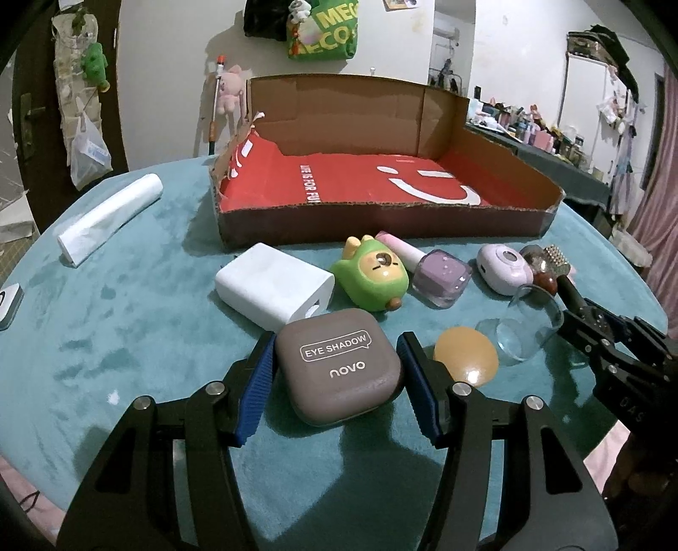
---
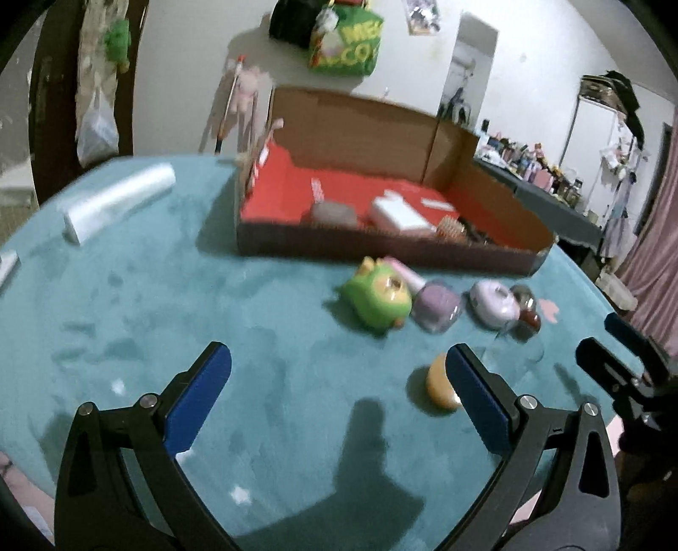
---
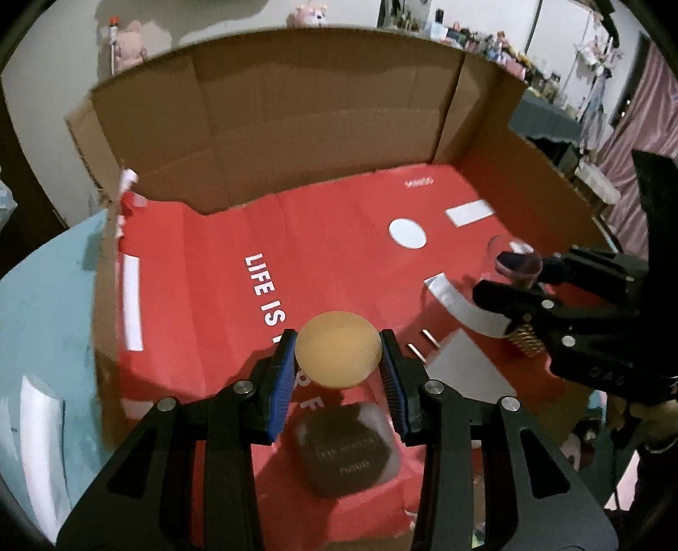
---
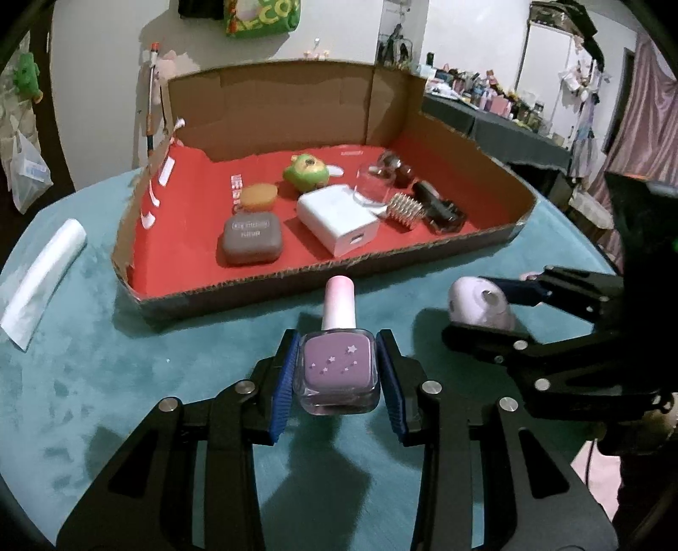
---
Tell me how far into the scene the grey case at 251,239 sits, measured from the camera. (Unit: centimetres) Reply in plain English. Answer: From the look of it, the grey case at 251,239 is 18.7 cm from the camera.
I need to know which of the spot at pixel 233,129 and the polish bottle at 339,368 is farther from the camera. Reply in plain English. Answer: Out of the spot at pixel 233,129 and the polish bottle at 339,368, the one further from the camera is the spot at pixel 233,129.
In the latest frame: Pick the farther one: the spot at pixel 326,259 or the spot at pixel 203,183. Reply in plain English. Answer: Looking at the spot at pixel 326,259 and the spot at pixel 203,183, the one further back is the spot at pixel 203,183.
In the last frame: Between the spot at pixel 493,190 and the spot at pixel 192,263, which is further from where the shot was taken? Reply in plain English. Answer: Comparing the spot at pixel 493,190 and the spot at pixel 192,263, the more distant object is the spot at pixel 493,190.
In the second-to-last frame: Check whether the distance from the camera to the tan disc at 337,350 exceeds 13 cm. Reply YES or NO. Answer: NO
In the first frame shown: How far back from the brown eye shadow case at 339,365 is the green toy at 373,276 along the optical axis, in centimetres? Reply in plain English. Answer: The green toy at 373,276 is farther from the camera than the brown eye shadow case at 339,365 by 4.5 cm.
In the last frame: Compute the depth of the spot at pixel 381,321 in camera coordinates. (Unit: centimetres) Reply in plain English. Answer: From where the picture was taken, the spot at pixel 381,321 is about 17.4 cm away.
